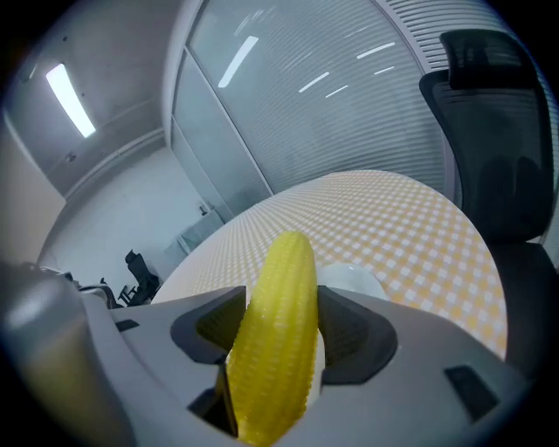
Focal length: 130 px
Operator: The plate near 354,277 and pixel 247,344: which is further from the camera?
Robot: The plate near 354,277
Operator: depth from camera for pixel 179,143
Robot: 165.6 cm
Operator: how far away is pixel 360,178 from the camera in this shot
Robot: 37.6 cm
Operator: What is the distance between the camera and pixel 215,109?
Robot: 82.0 cm
Operator: Now find how far pixel 308,193 is from pixel 215,109.
Robot: 108.5 cm
Operator: For my depth test, please say which of pixel 159,233 and the yellow corn cob near 277,333 is the farther object.
Robot: Pixel 159,233
Operator: Estimate depth: pixel 267,297.
Robot: 7.8 cm
